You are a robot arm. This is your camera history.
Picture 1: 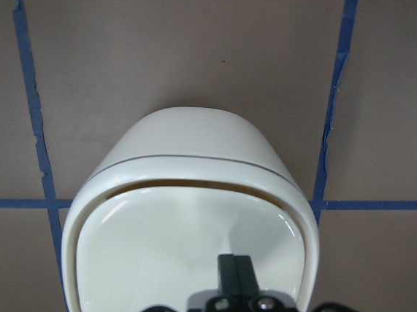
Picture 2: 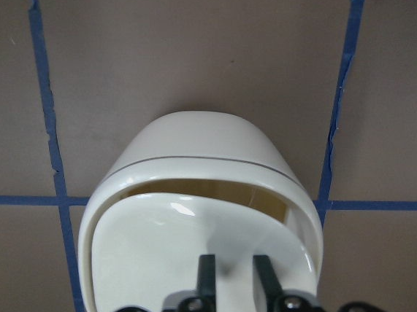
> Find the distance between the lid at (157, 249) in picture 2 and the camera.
16.4 cm
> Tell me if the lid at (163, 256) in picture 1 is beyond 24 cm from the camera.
no
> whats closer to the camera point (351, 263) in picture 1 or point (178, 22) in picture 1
point (178, 22) in picture 1
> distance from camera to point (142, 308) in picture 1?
17.7 cm
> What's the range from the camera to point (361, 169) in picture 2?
30.4 cm
